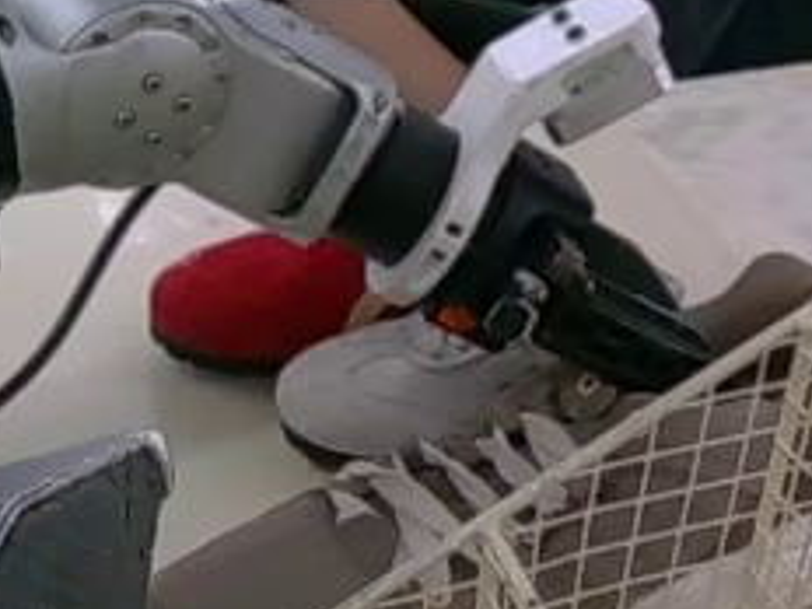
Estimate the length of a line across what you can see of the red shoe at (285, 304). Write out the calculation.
True span ≈ 8.4 cm
Opposite edges: (152, 304), (358, 304)
Span in pixels = 358 - 152 = 206 px
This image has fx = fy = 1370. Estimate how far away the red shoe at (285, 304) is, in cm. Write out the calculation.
Depth = focal length · true span / span in pixels = 1370 · 8.4 / 206 = 55.9 cm
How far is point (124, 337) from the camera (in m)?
0.578
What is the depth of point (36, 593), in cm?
7.8
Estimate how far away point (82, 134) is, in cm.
35.5
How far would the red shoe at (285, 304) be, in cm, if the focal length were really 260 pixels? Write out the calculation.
Depth = focal length · true span / span in pixels = 260 · 8.4 / 206 = 10.6 cm
